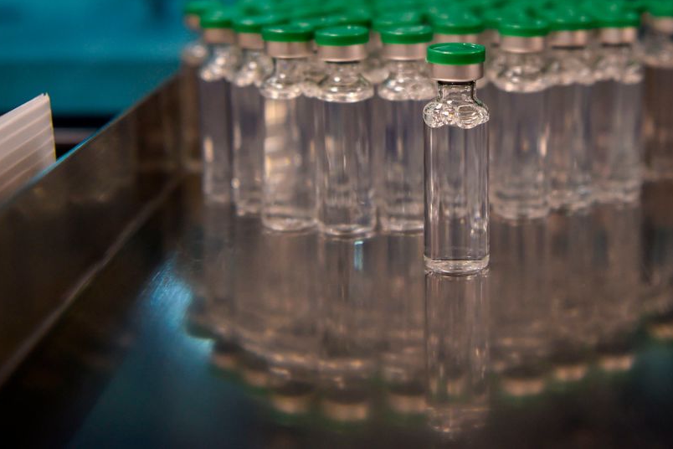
<question>Which is at a greater distance from the camera, the spot at [224, 149] or the clear glass vial at [456, 162]? Tell me briefly.</question>
<answer>Looks like the spot at [224, 149].</answer>
<question>What depth does the camera see the spot at [538, 189] at? I need it in inches. Tell me briefly.</question>
<answer>Approximately 19.0 inches.</answer>
<question>If I drew a straight line from the clear glass vial at [456, 162] to the spot at [506, 344], how long would it be? I need it in inches. Tell me briefly.</question>
<answer>I'd say 2.3 inches.</answer>
<question>How far off is the spot at [156, 288] from whoever took this picture? I need it in inches. Tell me briefly.</question>
<answer>Depth: 17.1 inches.</answer>
